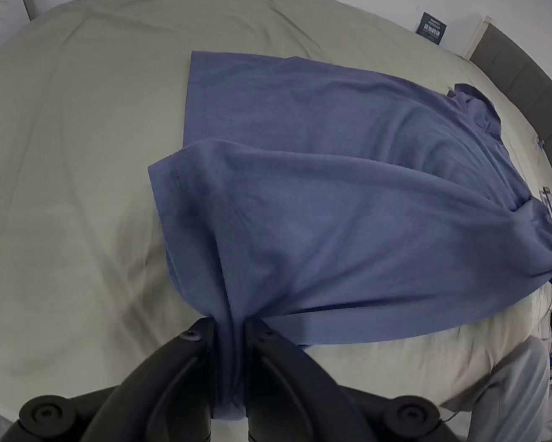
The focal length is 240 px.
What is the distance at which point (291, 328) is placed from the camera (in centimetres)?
13.2

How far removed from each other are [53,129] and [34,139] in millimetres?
27

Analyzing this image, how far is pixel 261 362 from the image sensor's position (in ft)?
0.244

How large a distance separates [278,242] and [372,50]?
0.484 m

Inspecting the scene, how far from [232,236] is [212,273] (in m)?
0.023

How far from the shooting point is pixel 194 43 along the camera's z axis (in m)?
0.264

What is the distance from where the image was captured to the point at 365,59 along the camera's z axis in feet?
1.150

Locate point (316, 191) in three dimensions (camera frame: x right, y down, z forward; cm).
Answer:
(2.8, -2.0, 16.1)

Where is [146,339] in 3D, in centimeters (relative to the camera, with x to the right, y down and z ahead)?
(-7.6, 7.4, 11.9)

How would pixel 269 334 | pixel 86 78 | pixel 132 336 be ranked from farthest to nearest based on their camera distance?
pixel 86 78 → pixel 132 336 → pixel 269 334

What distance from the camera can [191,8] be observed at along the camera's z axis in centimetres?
34.4

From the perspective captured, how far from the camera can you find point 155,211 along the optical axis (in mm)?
154

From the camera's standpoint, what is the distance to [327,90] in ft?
0.795

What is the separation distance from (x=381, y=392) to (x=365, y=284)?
0.089 meters

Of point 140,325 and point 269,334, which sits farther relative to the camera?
point 140,325

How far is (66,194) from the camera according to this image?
0.140 meters

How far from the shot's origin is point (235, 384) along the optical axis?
8.7 centimetres

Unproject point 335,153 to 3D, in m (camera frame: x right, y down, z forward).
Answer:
(0.053, -0.058, 0.201)

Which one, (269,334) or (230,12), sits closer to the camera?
(269,334)

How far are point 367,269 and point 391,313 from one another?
0.038 metres

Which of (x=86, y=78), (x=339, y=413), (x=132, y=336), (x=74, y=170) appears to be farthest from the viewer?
(x=86, y=78)

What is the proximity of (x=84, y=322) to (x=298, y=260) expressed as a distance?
0.145 m

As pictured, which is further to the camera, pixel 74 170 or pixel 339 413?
pixel 74 170
